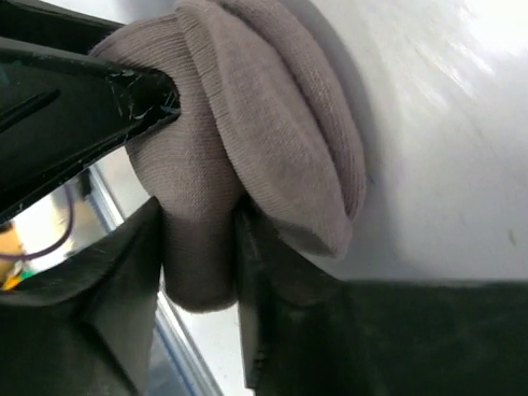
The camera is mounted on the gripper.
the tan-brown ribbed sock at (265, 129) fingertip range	5.6 cm.
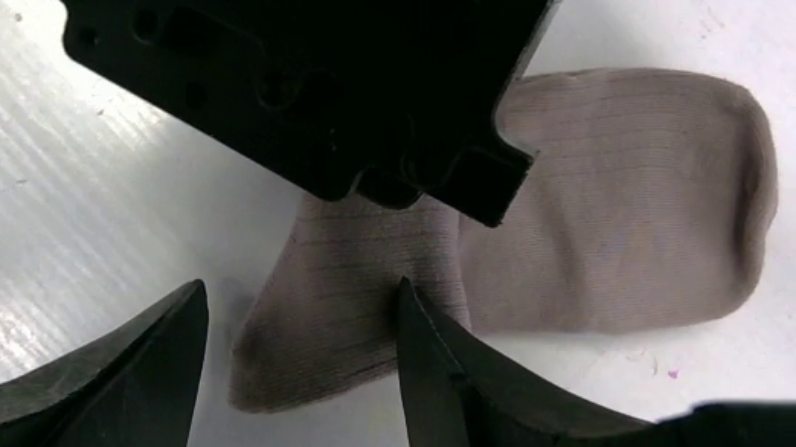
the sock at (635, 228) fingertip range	11.5 cm.
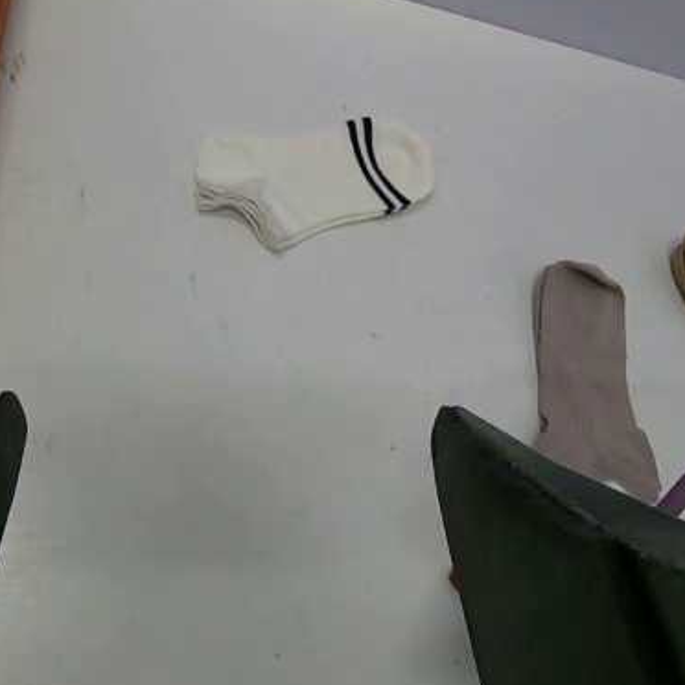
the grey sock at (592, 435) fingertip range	43.4 cm.
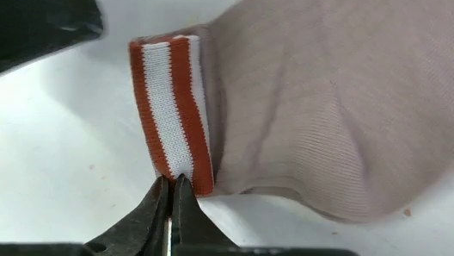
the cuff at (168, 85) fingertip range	4.3 cm.
